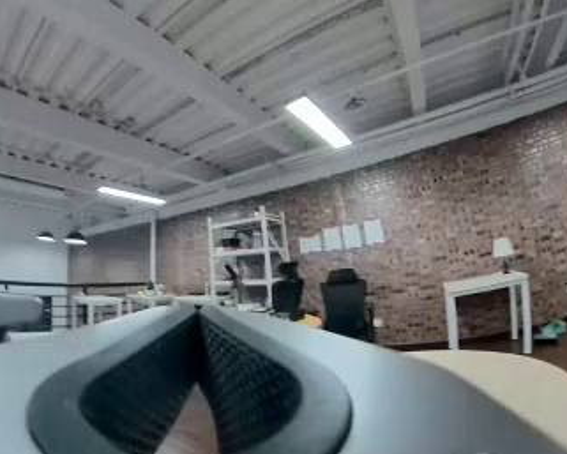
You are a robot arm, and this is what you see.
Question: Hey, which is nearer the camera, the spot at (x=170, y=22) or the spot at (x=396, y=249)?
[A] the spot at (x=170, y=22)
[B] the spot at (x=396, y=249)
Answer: A

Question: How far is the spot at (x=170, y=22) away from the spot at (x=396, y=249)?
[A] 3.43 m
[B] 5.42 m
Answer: A

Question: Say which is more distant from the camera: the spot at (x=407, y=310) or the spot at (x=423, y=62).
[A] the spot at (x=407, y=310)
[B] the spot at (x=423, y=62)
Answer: A

